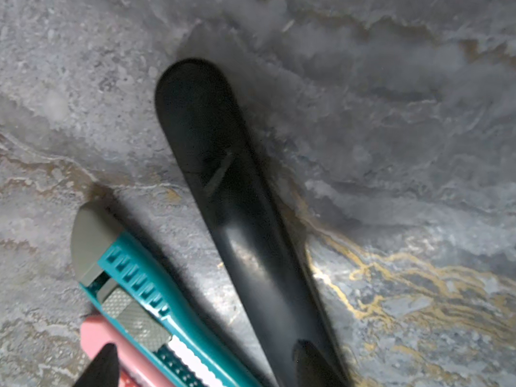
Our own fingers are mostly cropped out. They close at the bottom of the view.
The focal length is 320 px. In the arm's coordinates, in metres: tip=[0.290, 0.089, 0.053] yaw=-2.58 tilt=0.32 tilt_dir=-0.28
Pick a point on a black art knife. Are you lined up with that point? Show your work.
Black art knife: pixel (233, 204)
Where the gripper would land: (233, 293)
Offset right in the image ≈ 0.000 m
Offset up in the image ≈ 0.036 m
Image right, in the arm's axes = (cos(yaw), sin(yaw)) = (cos(-2.58), sin(-2.58)) = (-0.846, -0.533)
Image up, in the arm's axes = (-sin(yaw), cos(yaw)) = (0.533, -0.846)
Move = offset right × image right + offset up × image up = 0.000 × (-0.846, -0.533) + 0.036 × (0.533, -0.846) = (0.019, -0.030) m
Target = tip + move = (0.290, 0.089) + (0.019, -0.030) = (0.309, 0.059) m
Length of the move = √(0.019² + (-0.030)²) = 0.036 m
Lined up (within 0.02 m)? 0.036 ≥ 0.02, so no
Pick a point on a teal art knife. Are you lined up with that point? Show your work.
Teal art knife: pixel (158, 309)
Where the gripper would land: (233, 293)
Offset right in the image ≈ -0.032 m
Offset up in the image ≈ -0.011 m
Image right, in the arm's axes = (cos(yaw), sin(yaw)) = (cos(-2.58), sin(-2.58)) = (-0.846, -0.533)
Image up, in the arm's axes = (-sin(yaw), cos(yaw)) = (0.533, -0.846)
Move = offset right × image right + offset up × image up = -0.032 × (-0.846, -0.533) + (-0.011) × (0.533, -0.846) = (0.021, 0.026) m
Target = tip + move = (0.290, 0.089) + (0.021, 0.026) = (0.311, 0.115) m
Length of the move = √(0.021² + 0.026²) = 0.033 m
Lined up (within 0.02 m)? 0.033 ≥ 0.02, so no
